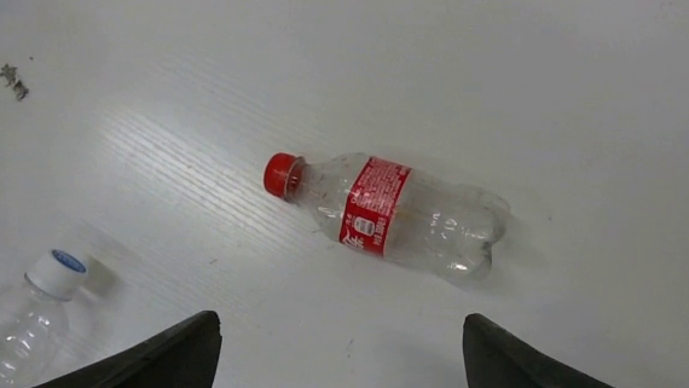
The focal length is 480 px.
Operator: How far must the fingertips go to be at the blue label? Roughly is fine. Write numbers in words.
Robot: twenty-six centimetres
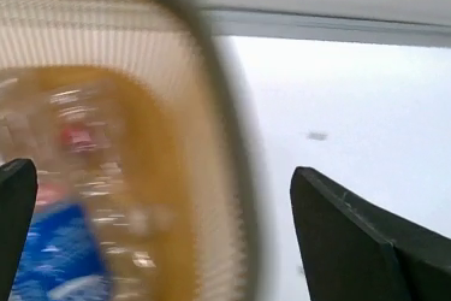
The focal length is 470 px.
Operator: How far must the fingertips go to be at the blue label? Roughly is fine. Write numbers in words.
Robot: twenty-one centimetres
